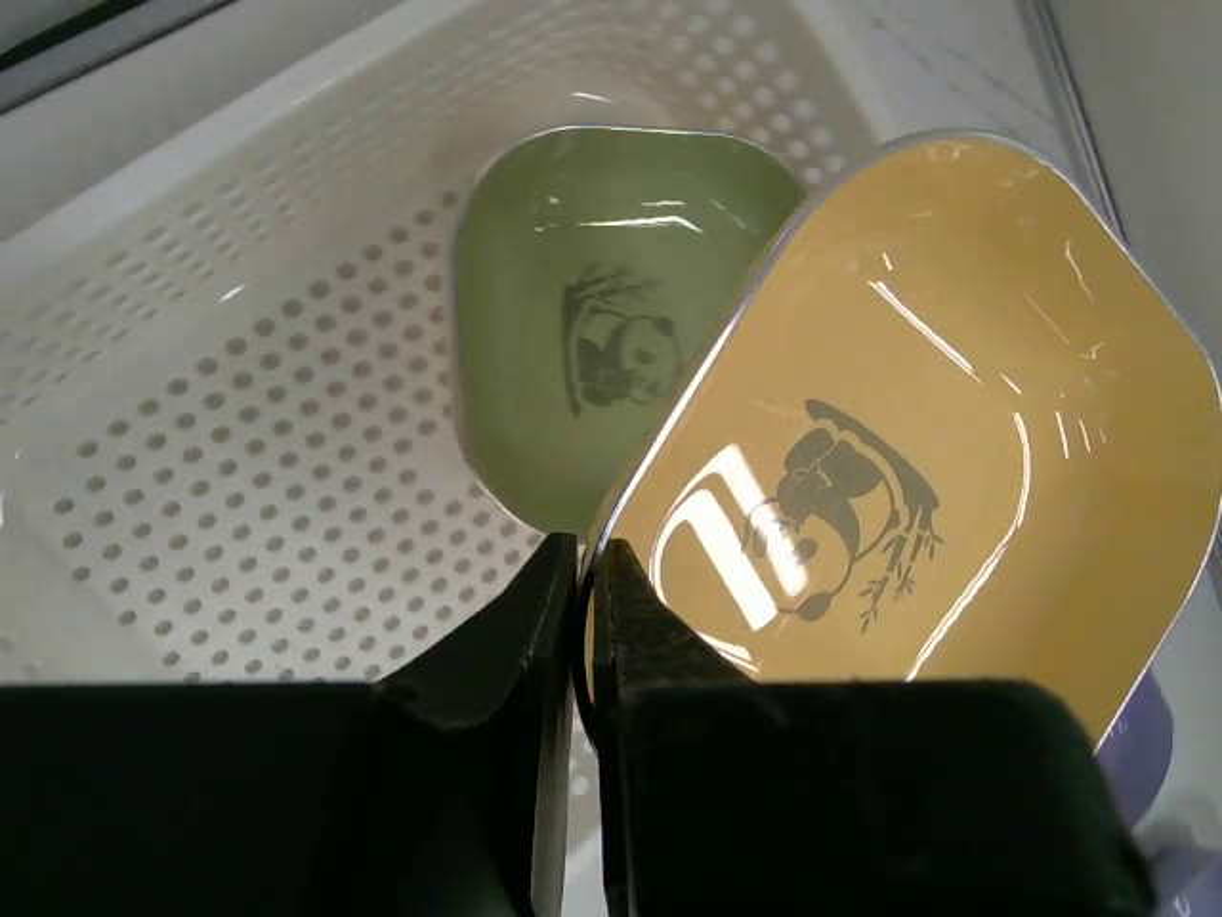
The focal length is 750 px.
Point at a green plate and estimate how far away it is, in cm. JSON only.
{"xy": [608, 243], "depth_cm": 28.3}
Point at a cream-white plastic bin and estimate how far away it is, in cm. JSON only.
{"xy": [243, 497], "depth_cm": 27.1}
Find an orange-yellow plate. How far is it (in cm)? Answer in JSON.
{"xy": [936, 463], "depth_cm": 17.6}
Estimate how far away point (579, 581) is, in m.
0.129
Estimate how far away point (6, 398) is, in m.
0.221
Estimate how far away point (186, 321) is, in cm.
25.3
